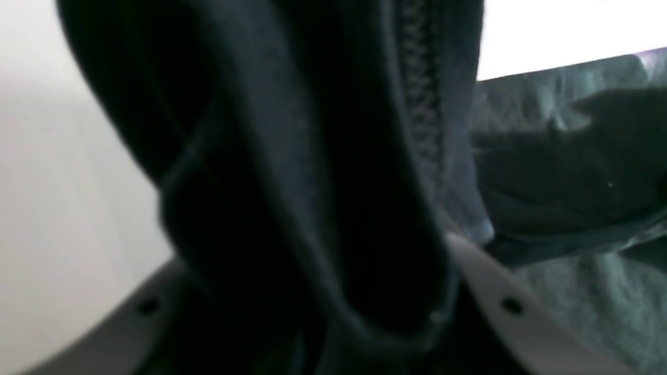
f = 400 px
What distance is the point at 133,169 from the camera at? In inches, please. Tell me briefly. From the viewpoint of this photo, the point at 133,169 is 8.2 inches away.
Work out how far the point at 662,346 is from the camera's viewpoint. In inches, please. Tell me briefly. The point at 662,346 sits 10.3 inches from the camera.
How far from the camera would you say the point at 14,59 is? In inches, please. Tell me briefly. The point at 14,59 lies at roughly 8.0 inches from the camera.
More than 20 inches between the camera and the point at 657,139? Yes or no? No.
